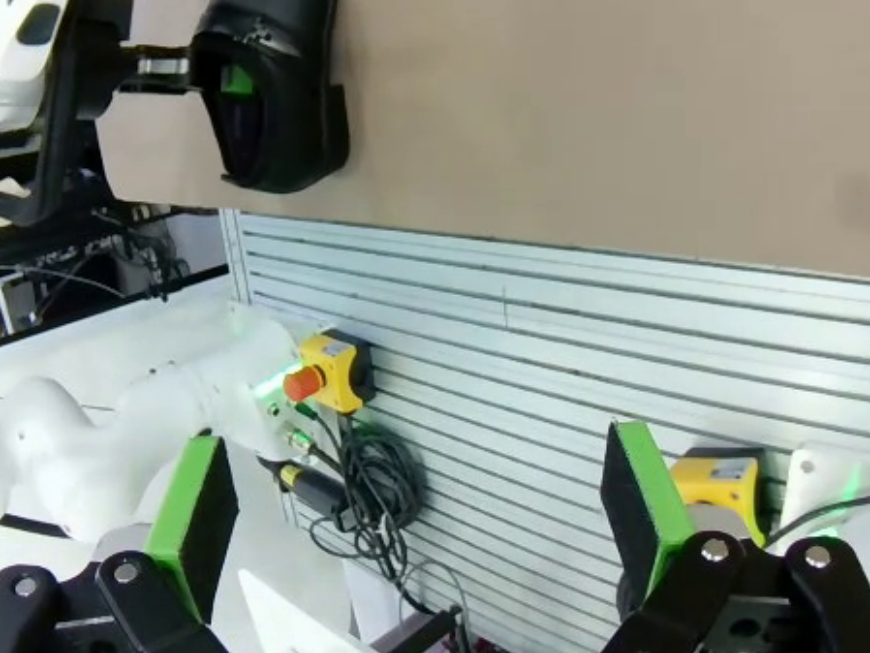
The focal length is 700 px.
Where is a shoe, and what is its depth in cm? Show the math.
Pixel: (276, 105)
Edges: (197, 27), (335, 18)
Apparent size = √((335 - 197)² + (27 - 18)²) = 138 px
Actual size ≈ 10.4 cm
Distance = focal length · actual size / apparent size = 700 · 10.4 / 138 = 52.8 cm
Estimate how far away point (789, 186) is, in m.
0.325
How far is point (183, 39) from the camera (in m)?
0.706
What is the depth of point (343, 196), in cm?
58.4
